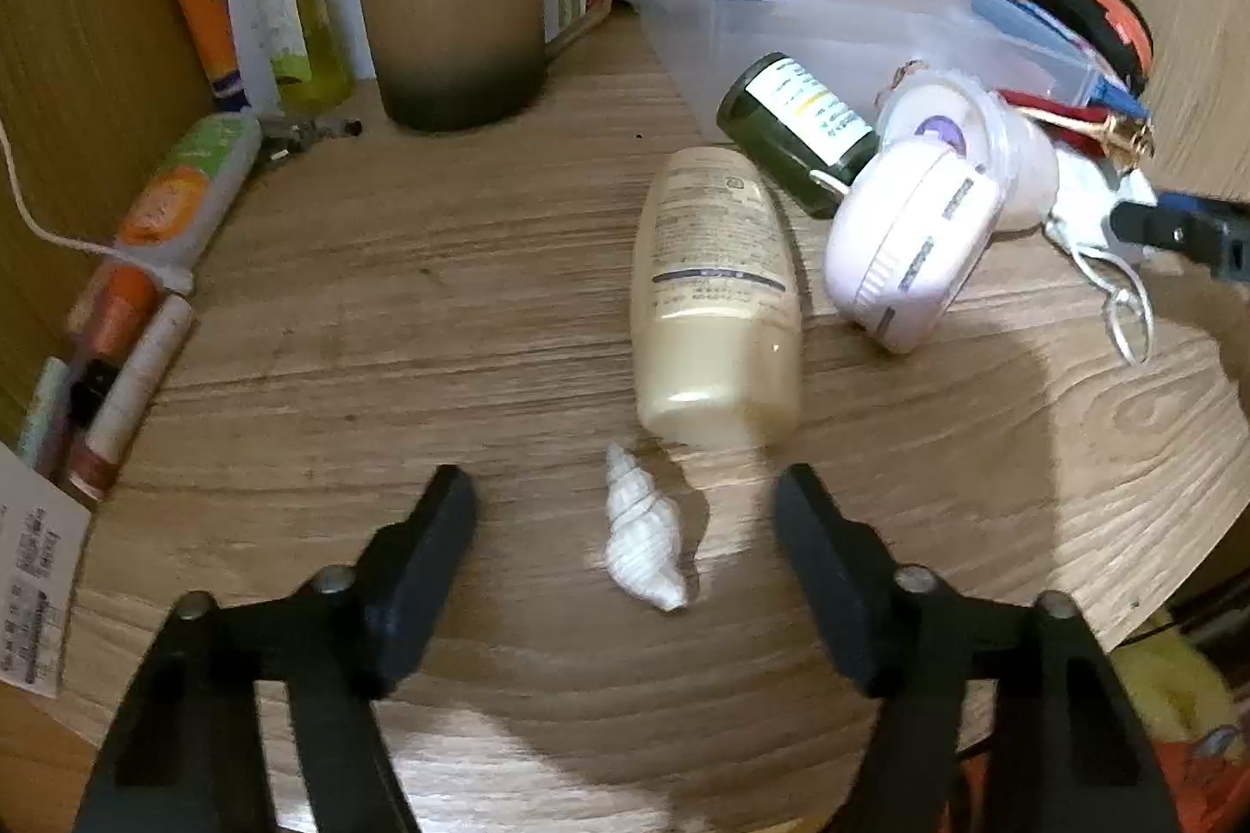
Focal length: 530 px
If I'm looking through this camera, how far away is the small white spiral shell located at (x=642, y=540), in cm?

11.0 centimeters

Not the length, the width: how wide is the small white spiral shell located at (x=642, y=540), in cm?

1.6 centimeters

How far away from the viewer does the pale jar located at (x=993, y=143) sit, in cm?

14.1 centimeters

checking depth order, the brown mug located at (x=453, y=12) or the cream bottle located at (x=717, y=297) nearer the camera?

the cream bottle

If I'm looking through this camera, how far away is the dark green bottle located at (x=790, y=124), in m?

0.166 meters

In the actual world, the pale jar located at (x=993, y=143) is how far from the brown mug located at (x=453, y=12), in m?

0.211 meters

